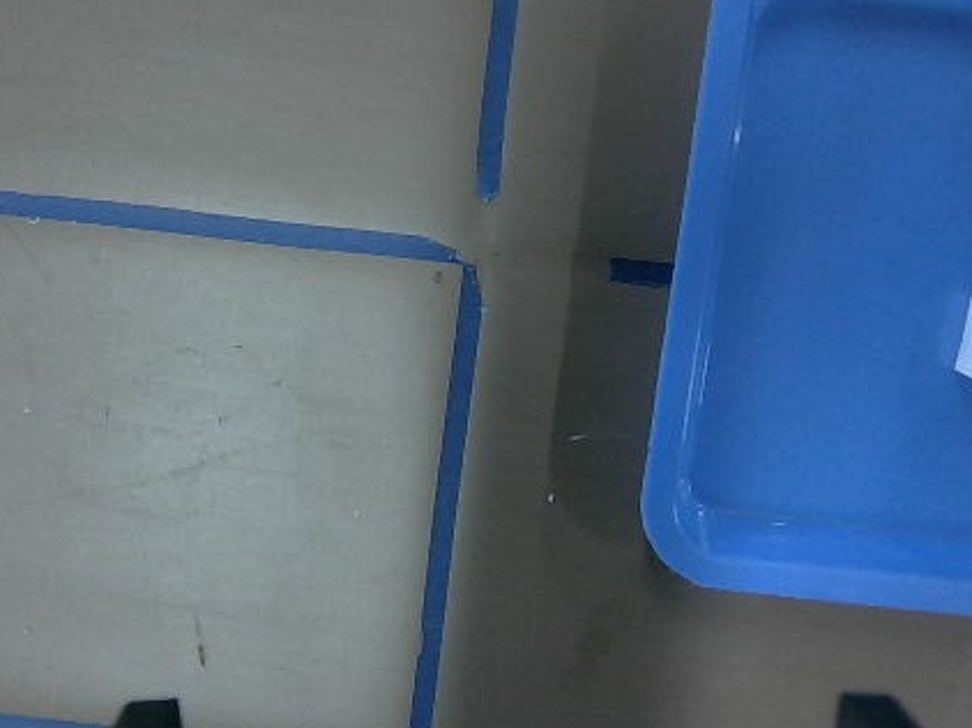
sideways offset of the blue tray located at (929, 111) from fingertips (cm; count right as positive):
+18.8
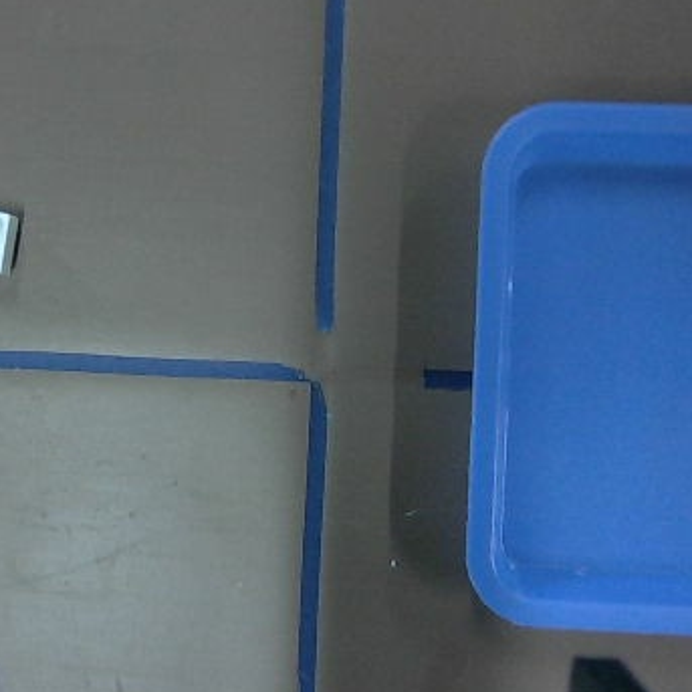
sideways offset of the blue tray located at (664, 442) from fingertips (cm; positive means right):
+22.9
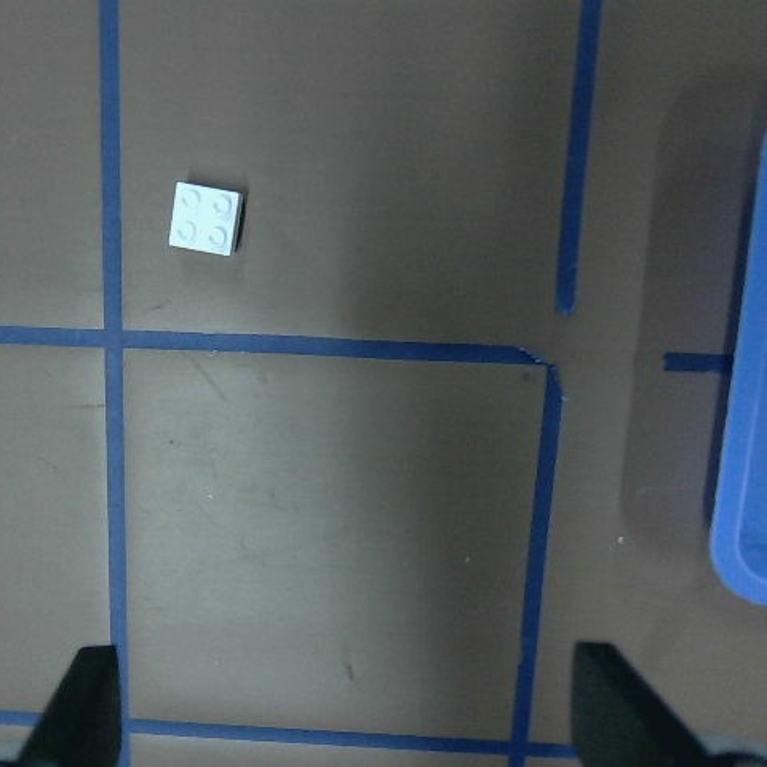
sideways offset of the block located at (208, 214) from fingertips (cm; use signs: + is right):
-5.3
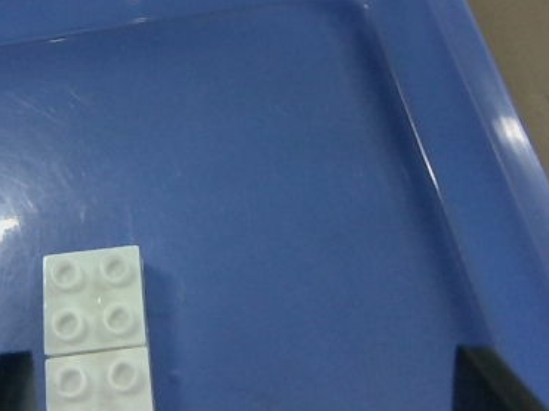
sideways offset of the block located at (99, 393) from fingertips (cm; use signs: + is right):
-3.9
